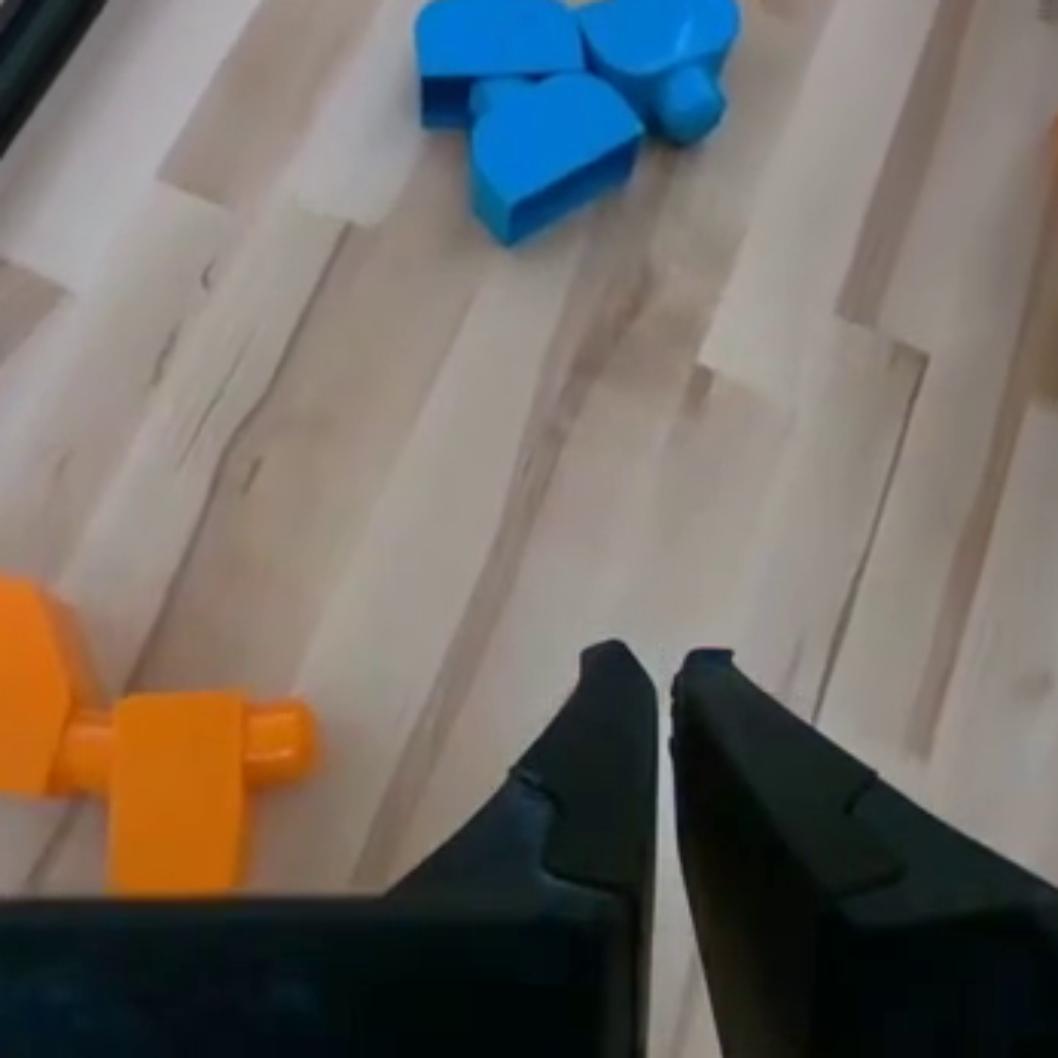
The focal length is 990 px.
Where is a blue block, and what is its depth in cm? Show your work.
Location: (660, 32)
Edge pixels: (613, 82), (732, 43)
Size in pixels = sqrt((732 - 613)^2 + (82 - 43)^2) = 125 px
True size: about 5.0 cm
Depth = focal length * true size / size in pixels = 990 * 5.0 / 125 = 39.6 cm
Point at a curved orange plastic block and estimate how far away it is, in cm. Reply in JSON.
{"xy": [13, 687], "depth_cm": 29.6}
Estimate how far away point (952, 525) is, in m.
0.38
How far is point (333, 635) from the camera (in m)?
0.34
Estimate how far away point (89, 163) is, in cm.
37.4
